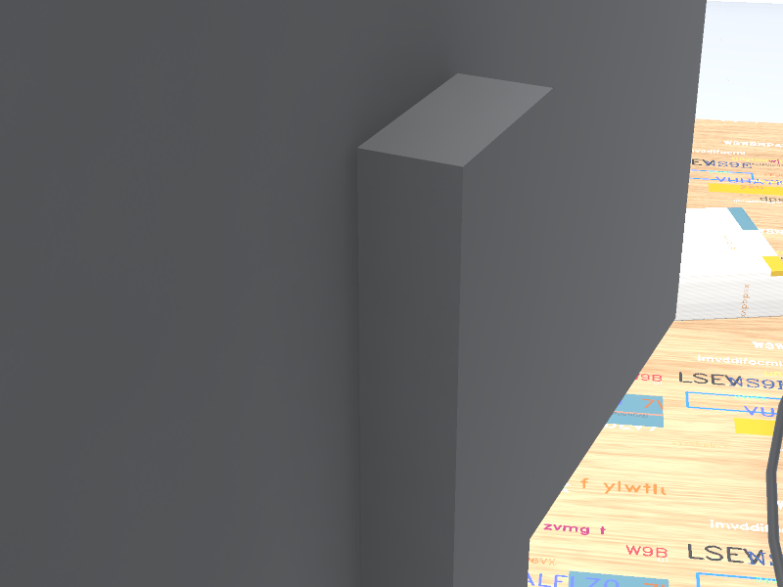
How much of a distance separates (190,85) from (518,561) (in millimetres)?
201

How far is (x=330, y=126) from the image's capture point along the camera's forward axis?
1.038 feet

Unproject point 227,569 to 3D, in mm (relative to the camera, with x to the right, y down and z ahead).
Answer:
(-34, 58, 314)

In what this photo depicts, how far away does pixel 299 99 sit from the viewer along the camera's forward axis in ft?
0.989

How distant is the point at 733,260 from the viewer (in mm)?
849

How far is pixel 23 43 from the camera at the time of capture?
0.720ft

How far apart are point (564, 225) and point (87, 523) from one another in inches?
10.04

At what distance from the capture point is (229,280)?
29.0cm

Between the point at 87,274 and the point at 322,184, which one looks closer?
the point at 87,274

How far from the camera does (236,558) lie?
31.7cm

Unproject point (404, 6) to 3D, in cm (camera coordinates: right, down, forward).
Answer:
(0.3, -6.5, 33.8)

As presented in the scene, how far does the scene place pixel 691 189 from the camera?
1015 millimetres

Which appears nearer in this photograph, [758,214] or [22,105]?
[22,105]

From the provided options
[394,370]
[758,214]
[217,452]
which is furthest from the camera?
[758,214]

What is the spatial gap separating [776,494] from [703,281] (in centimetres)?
17.7

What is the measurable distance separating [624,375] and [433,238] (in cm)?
28.8

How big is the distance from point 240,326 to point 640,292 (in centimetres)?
32.5

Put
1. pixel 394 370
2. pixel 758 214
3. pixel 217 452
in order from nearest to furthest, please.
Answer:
pixel 217 452
pixel 394 370
pixel 758 214

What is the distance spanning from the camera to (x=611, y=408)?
590 millimetres

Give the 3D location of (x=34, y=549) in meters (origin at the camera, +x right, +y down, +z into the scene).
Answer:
(-0.059, 0.042, 0.248)

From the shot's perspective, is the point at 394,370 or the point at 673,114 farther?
the point at 673,114

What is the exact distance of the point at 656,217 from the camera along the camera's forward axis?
23.42 inches

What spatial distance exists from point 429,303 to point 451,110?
0.153 feet
